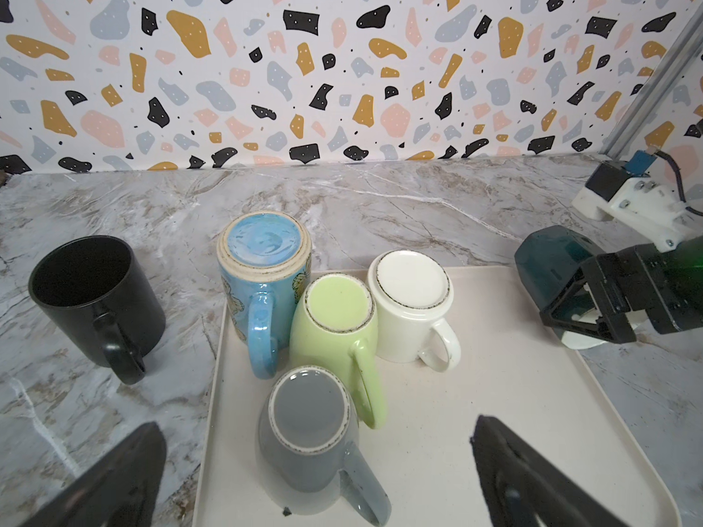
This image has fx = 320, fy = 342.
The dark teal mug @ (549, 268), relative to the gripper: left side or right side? Right
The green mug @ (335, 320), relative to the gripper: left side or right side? Right
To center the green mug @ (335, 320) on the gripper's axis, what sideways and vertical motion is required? Right 1.2 cm, down 6.0 cm
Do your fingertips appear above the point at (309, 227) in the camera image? No
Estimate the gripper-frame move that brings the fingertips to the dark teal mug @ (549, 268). Right 23.5 cm, down 6.7 cm, forward 22.0 cm
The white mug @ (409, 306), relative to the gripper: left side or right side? Right
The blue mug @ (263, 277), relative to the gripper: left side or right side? Left
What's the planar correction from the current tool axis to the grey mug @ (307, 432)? Left 0.8 cm, down 8.5 cm
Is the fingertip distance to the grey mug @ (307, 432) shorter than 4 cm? No
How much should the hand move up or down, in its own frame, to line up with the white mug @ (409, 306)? Down 7.3 cm
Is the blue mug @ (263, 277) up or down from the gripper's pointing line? Down
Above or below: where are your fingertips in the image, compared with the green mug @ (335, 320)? Below
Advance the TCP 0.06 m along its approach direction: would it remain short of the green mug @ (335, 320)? Yes
